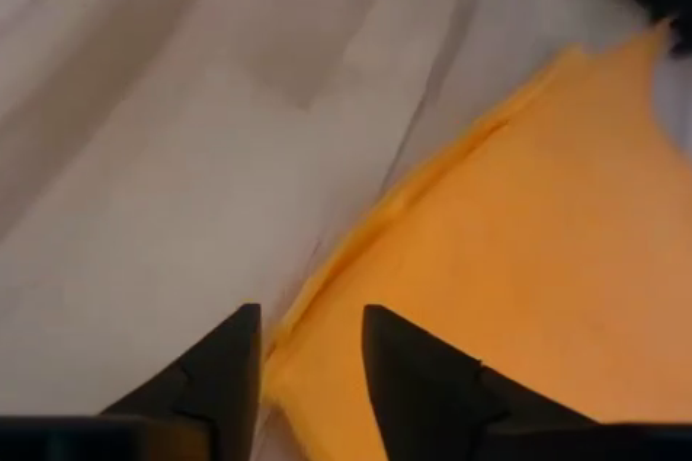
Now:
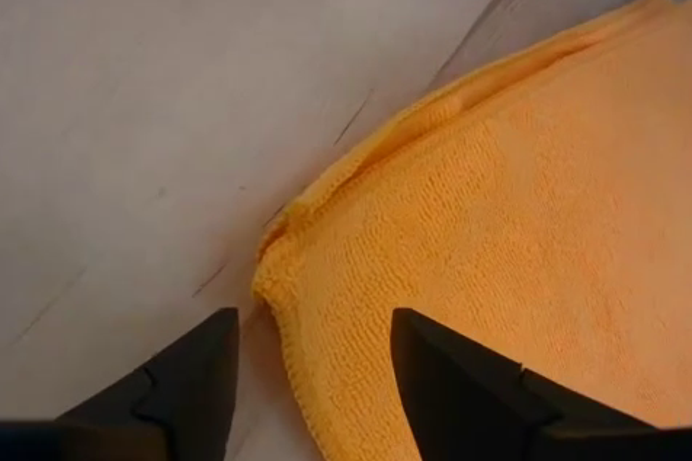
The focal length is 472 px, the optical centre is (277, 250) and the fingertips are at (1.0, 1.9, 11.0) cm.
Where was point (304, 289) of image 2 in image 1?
[304, 386]
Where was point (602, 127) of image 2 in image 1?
[548, 174]
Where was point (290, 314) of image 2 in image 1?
[293, 407]
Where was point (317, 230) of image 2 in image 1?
[301, 339]
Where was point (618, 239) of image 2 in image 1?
[593, 264]
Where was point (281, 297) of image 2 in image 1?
[283, 396]
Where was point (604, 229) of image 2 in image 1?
[572, 262]
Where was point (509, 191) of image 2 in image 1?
[469, 255]
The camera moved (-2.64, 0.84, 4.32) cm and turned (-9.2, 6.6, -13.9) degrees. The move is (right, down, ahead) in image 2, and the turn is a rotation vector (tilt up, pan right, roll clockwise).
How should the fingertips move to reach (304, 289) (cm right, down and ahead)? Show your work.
Match in image 1: (304, 386)
Lens distortion: small
With the camera's turn undone = (304, 386) rotated by (9.2, -6.6, 13.9) degrees = (226, 304)
Disparity in x = 226 - 304 = -78 px
Pixels from centre = 226 - 277 = -51 px
Depth = (focal length * move right - pixels from centre * move ahead) / disparity = (472 * (-2.64) - (-51) * 4.32) / (-78) = (-1246.08 - (-220.32)) / (-78) = -1025.76 / (-78) = 13.2 cm
Right of the camera = (x - centre x) * depth / focal length = (304 - 277) * 13.2 / 472 = 0.8 cm
Down from the camera = (y - centre y) * depth / focal length = (289 - 250) * 13.2 / 472 = 1.1 cm
Offset = (right, down, depth) - fingertips = (0.8, 1.1, 13.2) - (1.0, 1.9, 11.0) = (-0.2, -0.8, 2.2) cm
Between the fingers? no
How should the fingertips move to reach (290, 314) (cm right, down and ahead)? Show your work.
Match in image 1: (293, 407)
Lens distortion: small
With the camera's turn undone = (293, 407) rotated by (9.2, -6.6, 13.9) degrees = (211, 321)
Disparity in x = 211 - 290 = -79 px
Pixels from centre = 211 - 277 = -66 px
Depth = (focal length * move right - pixels from centre * move ahead) / disparity = (472 * (-2.64) - (-66) * 4.32) / (-79) = (-1246.08 - (-285.12)) / (-79) = -960.96 / (-79) = 12.2 cm
Right of the camera = (x - centre x) * depth / focal length = (290 - 277) * 12.2 / 472 = 0.3 cm
Down from the camera = (y - centre y) * depth / focal length = (314 - 250) * 12.2 / 472 = 1.7 cm
Offset = (right, down, depth) - fingertips = (0.3, 1.7, 12.2) - (1.0, 1.9, 11.0) = (-0.7, -0.2, 1.2) cm
Between the fingers? maybe
